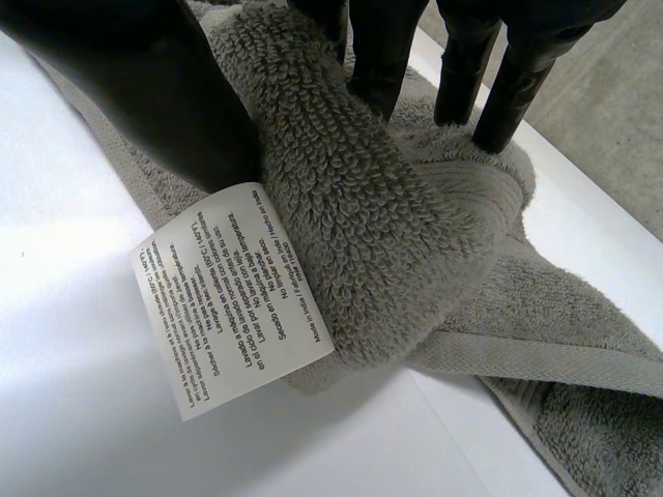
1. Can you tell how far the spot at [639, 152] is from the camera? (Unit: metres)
around 0.535 m
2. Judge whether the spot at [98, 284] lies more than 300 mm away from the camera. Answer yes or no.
no
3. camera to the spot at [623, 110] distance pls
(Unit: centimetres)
around 54.1 cm
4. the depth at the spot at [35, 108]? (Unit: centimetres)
around 17.9 cm
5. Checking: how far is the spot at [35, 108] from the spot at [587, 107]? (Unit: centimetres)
around 64.6 cm
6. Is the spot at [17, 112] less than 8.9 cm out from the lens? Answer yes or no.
no
